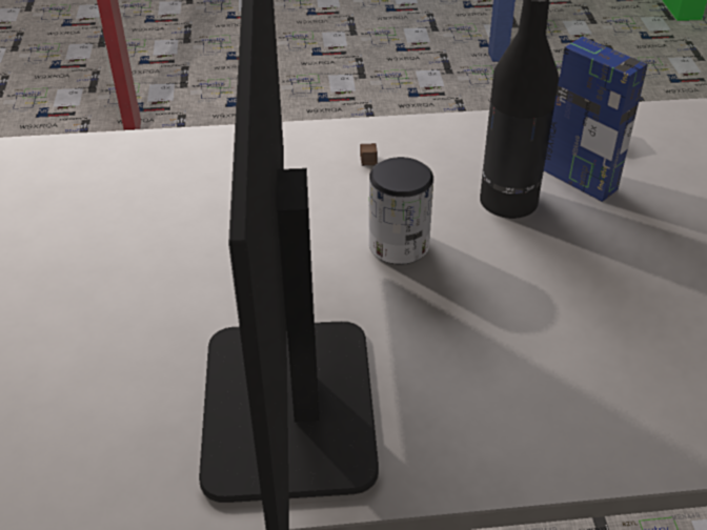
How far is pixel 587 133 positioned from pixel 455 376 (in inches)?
15.02

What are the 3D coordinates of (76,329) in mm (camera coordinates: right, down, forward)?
(-306, 71, 1021)

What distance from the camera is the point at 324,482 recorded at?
0.860 meters

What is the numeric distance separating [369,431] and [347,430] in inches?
0.86

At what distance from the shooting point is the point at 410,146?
4.182 ft

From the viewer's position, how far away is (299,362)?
853 millimetres

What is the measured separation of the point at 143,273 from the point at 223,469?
30.8 cm

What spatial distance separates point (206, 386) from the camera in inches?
37.29

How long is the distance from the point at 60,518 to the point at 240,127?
1.749ft

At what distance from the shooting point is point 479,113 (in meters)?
1.336

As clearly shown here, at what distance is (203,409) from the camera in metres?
0.927

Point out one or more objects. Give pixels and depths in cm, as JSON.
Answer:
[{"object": "box", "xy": [593, 117], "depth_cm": 112.3}, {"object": "monitor", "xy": [345, 399], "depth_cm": 93.3}, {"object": "can", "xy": [400, 209], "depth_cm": 103.5}, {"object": "block", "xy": [368, 154], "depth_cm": 122.9}]

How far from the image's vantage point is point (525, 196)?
3.730ft

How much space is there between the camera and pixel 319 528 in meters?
0.837

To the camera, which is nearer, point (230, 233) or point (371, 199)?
point (230, 233)

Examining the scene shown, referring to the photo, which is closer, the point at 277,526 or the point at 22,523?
the point at 277,526

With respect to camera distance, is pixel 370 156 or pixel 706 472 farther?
pixel 370 156

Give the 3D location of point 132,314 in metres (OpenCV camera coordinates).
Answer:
(-0.248, 0.056, 1.037)
